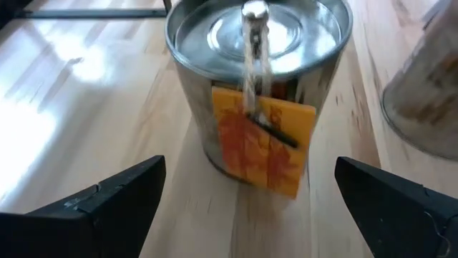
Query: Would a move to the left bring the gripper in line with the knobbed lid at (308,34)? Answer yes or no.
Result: no
